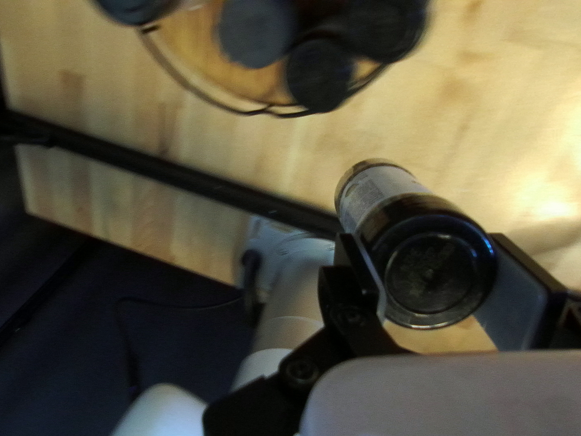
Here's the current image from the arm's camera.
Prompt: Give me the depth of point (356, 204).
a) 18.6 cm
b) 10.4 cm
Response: a)

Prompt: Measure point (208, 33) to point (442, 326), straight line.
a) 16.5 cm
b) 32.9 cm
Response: b)

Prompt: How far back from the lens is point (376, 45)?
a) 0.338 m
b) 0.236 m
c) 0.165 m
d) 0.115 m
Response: b)

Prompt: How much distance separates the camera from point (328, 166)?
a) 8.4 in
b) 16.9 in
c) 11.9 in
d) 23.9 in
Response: b)

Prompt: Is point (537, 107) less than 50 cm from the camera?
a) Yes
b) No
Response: a)

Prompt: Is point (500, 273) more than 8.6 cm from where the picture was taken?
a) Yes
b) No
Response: a)

